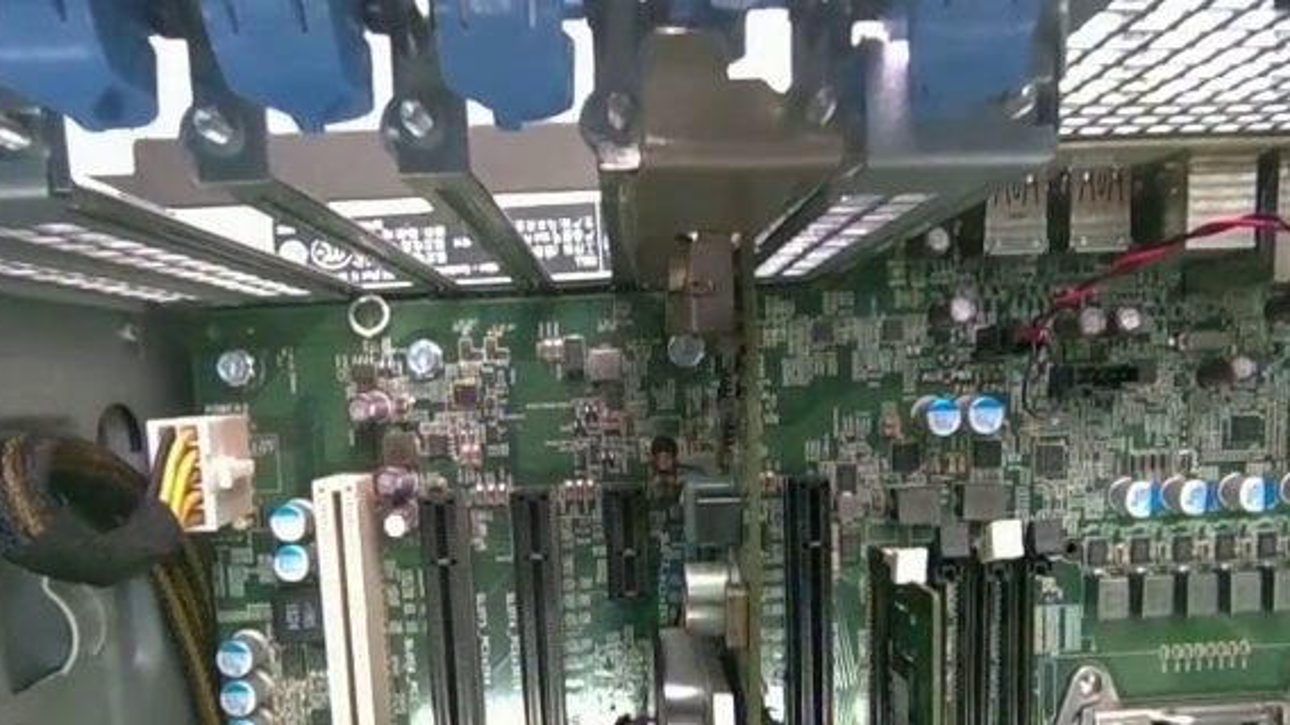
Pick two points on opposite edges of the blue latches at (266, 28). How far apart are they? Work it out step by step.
Real size ≈ 1.3 cm
Edges: (213, 42), (356, 6)
Size in the image = √((356 - 213)² + (42 - 6)²) = 147 px
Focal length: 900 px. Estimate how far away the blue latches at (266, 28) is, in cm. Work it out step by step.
Distance from the camera = focal length · real size / size in the image = 900 · 1.3 / 147 = 8.0 cm
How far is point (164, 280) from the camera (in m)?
0.15
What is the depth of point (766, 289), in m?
0.20
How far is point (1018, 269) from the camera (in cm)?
19.9
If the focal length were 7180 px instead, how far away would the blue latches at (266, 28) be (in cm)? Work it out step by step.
Distance from the camera = focal length · real size / size in the image = 7180 · 1.3 / 147 = 63.5 cm
